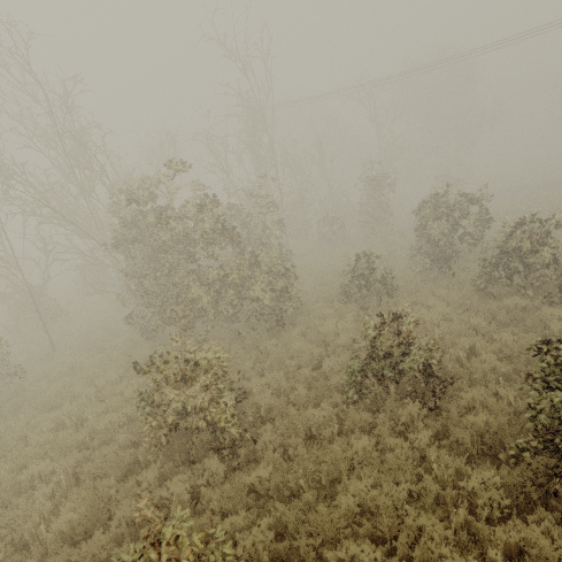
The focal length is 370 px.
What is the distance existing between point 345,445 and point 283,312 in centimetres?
713

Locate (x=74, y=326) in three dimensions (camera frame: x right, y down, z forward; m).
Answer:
(-10.57, 2.34, 18.71)

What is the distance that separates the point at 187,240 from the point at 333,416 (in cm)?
806

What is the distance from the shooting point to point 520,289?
12.3 meters

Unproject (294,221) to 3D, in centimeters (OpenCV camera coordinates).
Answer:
(110, -482, 2945)

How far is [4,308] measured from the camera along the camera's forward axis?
91.5 feet

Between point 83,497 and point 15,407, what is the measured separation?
6.42m

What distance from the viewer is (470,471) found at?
5.89m

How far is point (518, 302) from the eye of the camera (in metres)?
11.0

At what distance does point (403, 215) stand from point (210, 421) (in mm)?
28620

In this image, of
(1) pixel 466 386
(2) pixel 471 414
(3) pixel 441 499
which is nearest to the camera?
(3) pixel 441 499

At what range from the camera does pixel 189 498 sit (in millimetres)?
6540

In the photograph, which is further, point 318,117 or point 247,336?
point 318,117

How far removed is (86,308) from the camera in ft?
73.1

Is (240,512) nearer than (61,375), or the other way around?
(240,512)

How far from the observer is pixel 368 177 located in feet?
81.2

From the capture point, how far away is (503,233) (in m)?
12.5

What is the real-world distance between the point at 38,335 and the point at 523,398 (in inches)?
802

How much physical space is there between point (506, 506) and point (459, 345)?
464 cm

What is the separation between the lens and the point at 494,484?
5.75 meters

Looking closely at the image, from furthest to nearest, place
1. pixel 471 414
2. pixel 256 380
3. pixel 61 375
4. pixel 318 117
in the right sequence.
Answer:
1. pixel 318 117
2. pixel 61 375
3. pixel 256 380
4. pixel 471 414
